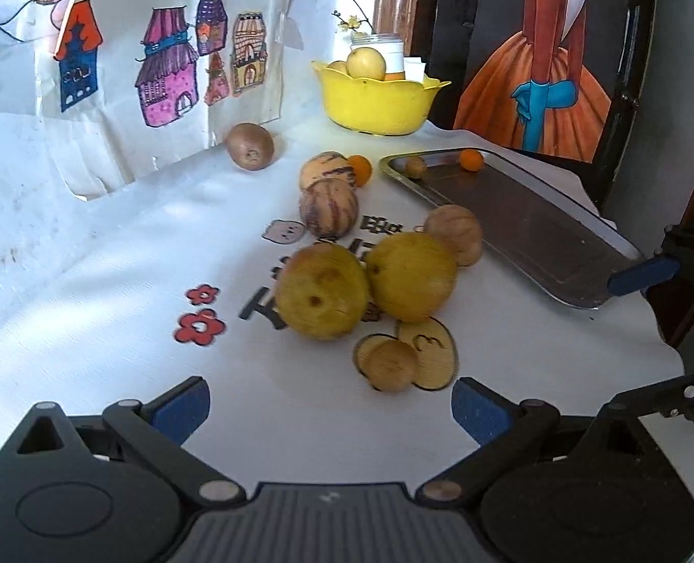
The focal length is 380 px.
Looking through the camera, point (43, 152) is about 186 mm away.
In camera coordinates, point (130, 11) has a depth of 200 mm.
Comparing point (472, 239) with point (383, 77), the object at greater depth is point (383, 77).
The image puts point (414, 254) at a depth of 213 mm.
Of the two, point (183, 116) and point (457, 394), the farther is point (183, 116).
